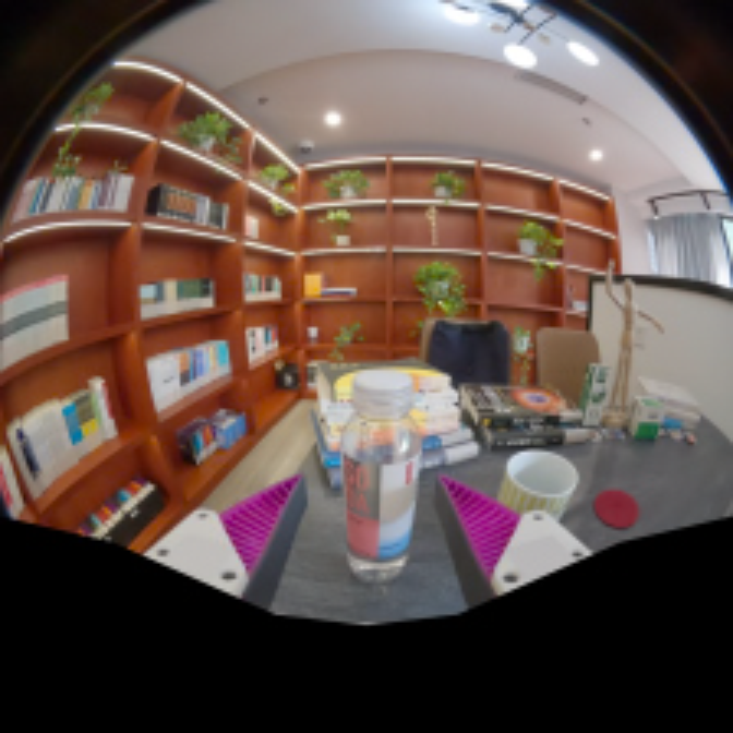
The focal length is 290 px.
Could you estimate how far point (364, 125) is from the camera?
6.008 ft

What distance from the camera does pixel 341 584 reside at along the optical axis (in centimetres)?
20.2

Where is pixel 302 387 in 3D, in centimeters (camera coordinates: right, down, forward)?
(-66.4, 23.1, 284.1)

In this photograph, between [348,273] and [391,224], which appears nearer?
[391,224]

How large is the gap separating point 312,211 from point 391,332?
141.6 centimetres

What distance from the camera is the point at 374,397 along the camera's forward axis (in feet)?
0.52

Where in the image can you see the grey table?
(656, 485)

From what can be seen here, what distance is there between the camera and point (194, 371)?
1447 mm

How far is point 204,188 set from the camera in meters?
1.36

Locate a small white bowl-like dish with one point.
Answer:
[541,479]

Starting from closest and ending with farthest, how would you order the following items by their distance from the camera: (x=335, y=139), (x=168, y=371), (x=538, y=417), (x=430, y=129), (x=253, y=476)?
(x=538, y=417), (x=168, y=371), (x=253, y=476), (x=430, y=129), (x=335, y=139)

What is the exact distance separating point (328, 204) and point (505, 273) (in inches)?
67.79

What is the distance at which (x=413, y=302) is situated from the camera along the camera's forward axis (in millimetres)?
2561

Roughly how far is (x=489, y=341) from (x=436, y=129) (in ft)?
6.99

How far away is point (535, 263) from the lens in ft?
6.81

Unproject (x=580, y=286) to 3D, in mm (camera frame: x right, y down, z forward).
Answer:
(2124, -785, 2176)

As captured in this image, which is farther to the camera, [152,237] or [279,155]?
[279,155]

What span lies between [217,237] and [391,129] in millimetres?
1798

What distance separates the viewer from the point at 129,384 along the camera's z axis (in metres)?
0.92
